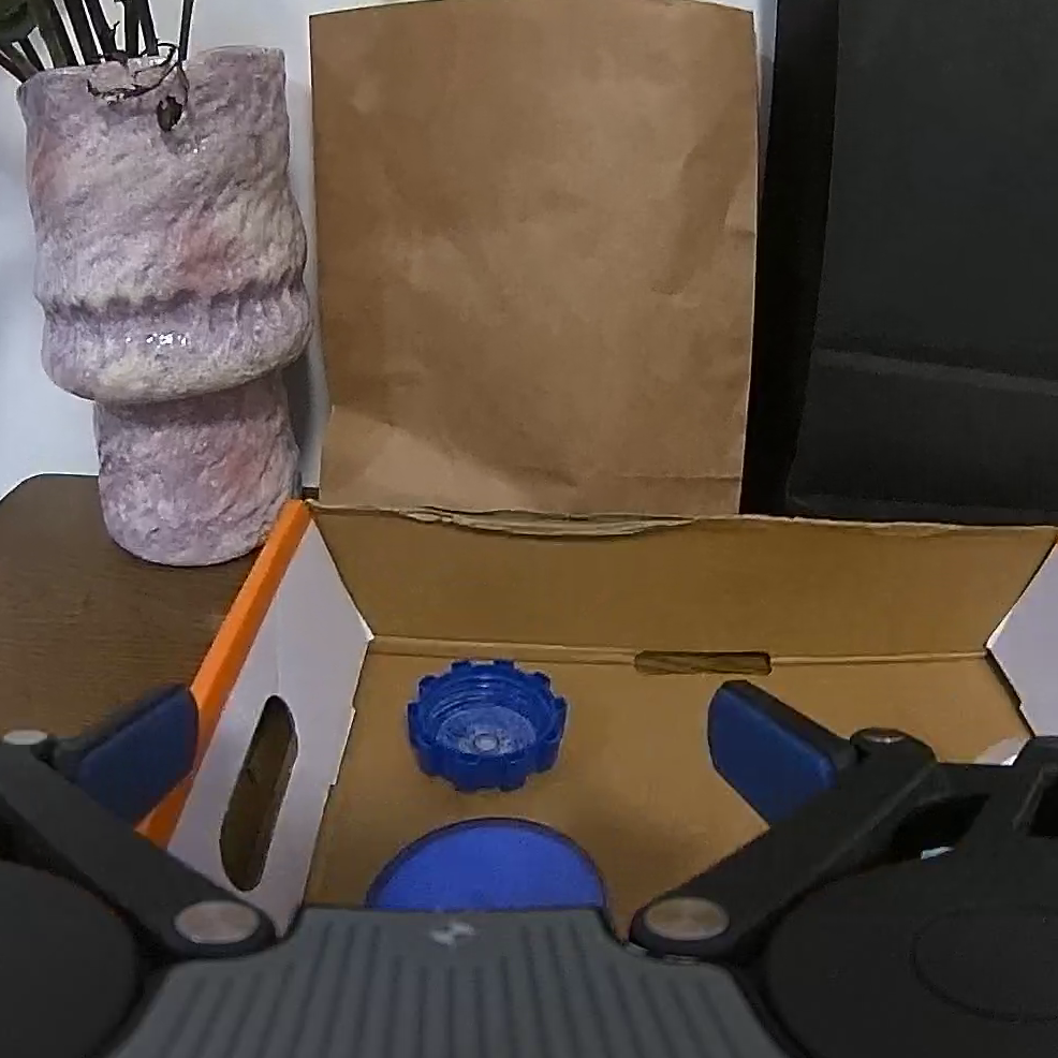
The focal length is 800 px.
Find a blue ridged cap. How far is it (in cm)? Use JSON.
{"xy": [480, 721], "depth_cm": 26.5}
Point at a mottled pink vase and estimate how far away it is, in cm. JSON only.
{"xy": [170, 237], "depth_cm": 29.9}
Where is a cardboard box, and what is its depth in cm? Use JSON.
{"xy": [963, 638], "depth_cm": 30.8}
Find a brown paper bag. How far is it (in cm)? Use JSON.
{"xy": [540, 169], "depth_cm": 32.5}
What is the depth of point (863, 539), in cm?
28.8
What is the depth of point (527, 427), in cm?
36.7
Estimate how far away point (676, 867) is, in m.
0.23
